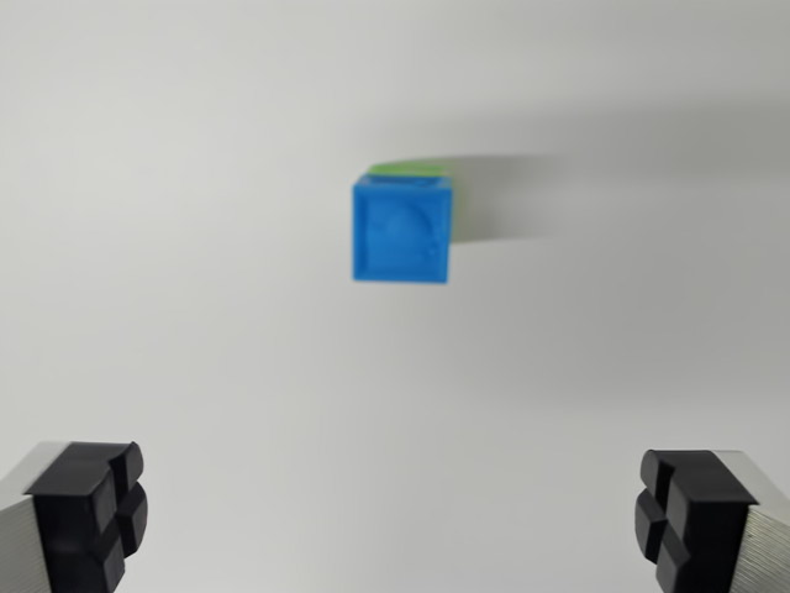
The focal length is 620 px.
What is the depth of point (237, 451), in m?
0.492
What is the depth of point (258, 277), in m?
0.452
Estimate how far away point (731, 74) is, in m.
0.408
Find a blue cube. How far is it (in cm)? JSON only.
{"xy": [401, 213], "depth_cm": 33.8}
